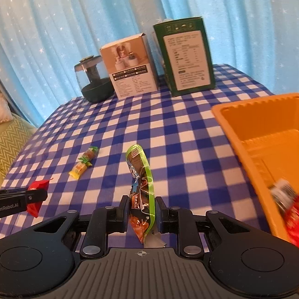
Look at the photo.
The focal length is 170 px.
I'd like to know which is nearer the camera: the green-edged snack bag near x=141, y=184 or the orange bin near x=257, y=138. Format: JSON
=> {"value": "green-edged snack bag"}
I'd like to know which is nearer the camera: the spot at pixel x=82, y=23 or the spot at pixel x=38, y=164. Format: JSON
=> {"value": "spot at pixel x=38, y=164"}
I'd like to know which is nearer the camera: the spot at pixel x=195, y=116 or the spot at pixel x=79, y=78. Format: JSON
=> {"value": "spot at pixel x=195, y=116"}
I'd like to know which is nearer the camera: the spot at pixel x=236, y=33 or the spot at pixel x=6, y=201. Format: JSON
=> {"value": "spot at pixel x=6, y=201"}
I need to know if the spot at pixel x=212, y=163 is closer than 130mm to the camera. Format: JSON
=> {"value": false}
